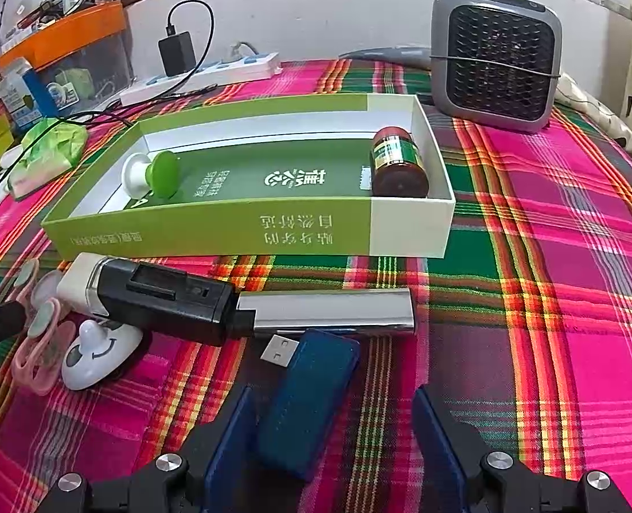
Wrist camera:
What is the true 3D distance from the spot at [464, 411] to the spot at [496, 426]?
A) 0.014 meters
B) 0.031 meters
A

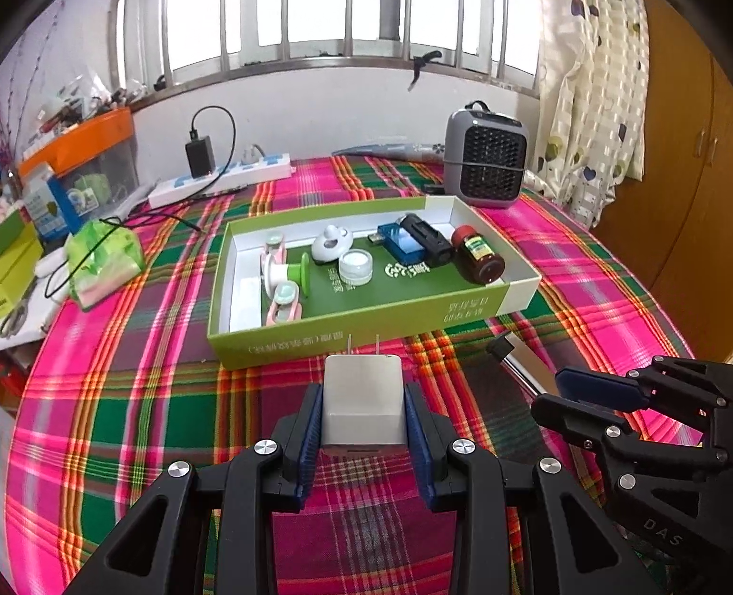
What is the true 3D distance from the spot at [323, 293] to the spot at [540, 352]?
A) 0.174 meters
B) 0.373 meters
A

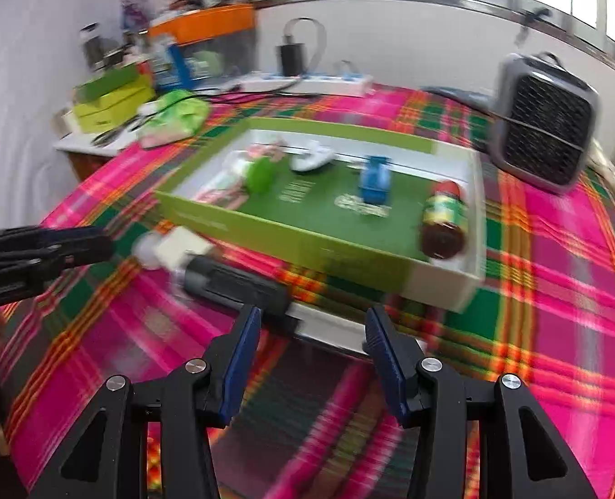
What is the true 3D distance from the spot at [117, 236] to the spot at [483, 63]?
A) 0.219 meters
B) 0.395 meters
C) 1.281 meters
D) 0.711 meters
D

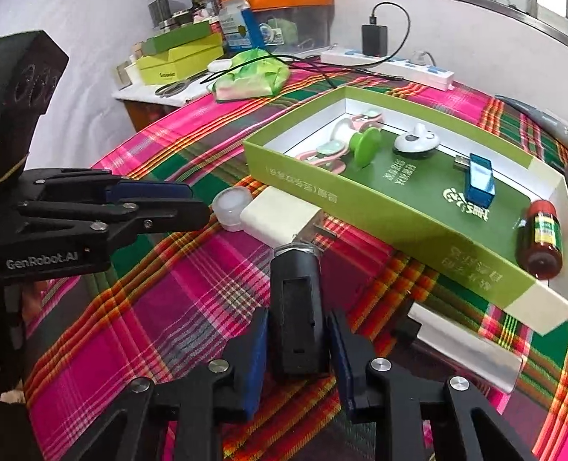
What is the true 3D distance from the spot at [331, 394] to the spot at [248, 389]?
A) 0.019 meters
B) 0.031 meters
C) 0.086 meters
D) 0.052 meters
D

